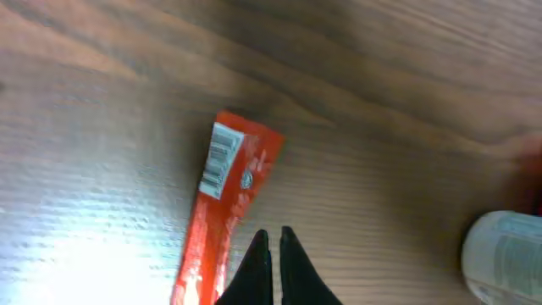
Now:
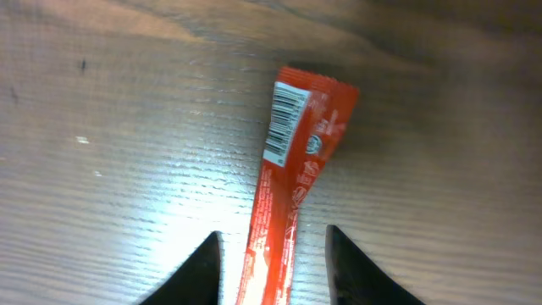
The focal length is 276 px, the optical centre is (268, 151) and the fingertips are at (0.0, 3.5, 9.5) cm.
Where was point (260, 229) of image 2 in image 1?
[193, 260]
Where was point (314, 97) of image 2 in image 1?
[248, 139]
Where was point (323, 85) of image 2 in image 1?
[255, 129]
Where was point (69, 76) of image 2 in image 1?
out of view
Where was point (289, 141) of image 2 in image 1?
[224, 177]
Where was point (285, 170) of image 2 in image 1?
[221, 202]
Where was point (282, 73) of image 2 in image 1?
[221, 116]
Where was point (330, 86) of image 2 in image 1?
[261, 131]
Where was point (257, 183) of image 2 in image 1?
[189, 214]
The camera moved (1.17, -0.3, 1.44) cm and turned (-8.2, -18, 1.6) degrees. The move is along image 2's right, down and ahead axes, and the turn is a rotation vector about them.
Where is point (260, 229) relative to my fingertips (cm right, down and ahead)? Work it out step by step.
Same point in image 1: (193, 260)
Lens distortion: small
With the camera's turn undone = (193, 260) rotated by (8.2, 18, -1.6) degrees = (285, 214)
Shift in x = 285 - 260 = 25 px
Pixels from centre = 285 - 268 = 17 px
Depth = (focal length * move right - pixels from centre * move ahead) / shift = (276 * 1.17 - 17 * 1.44) / 25 = (322.92 - 24.48) / 25 = 298.44 / 25 = 11.9 cm
Right of the camera = (x - centre x) * depth / focal length = (260 - 268) * 11.9 / 276 = -0.3 cm
Down from the camera = (y - centre y) * depth / focal length = (229 - 151) * 11.9 / 276 = 3.4 cm
Offset = (right, down, depth) - fingertips = (-0.3, 3.4, 11.9) - (0.0, 3.5, 9.5) = (-0.3, -0.1, 2.4) cm
If I closed now, would that point be between the fingertips? no
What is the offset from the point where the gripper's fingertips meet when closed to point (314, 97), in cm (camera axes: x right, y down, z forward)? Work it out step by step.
Same point in image 1: (248, 139)
Lens distortion: small
With the camera's turn undone = (248, 139) rotated by (8.2, 18, -1.6) degrees = (336, 97)
Shift in x = 336 - 314 = 22 px
Pixels from centre = 336 - 268 = 68 px
Depth = (focal length * move right - pixels from centre * move ahead) / shift = (276 * 1.17 - 68 * 1.44) / 22 = (322.92 - 97.92) / 22 = 225 / 22 = 10.2 cm
Right of the camera = (x - centre x) * depth / focal length = (314 - 268) * 10.2 / 276 = 1.7 cm
Down from the camera = (y - centre y) * depth / focal length = (97 - 151) * 10.2 / 276 = -2.0 cm
Offset = (right, down, depth) - fingertips = (1.7, -2.0, 10.2) - (0.0, 3.5, 9.5) = (1.7, -5.5, 0.7) cm
If I closed now, would that point be between the fingertips? no
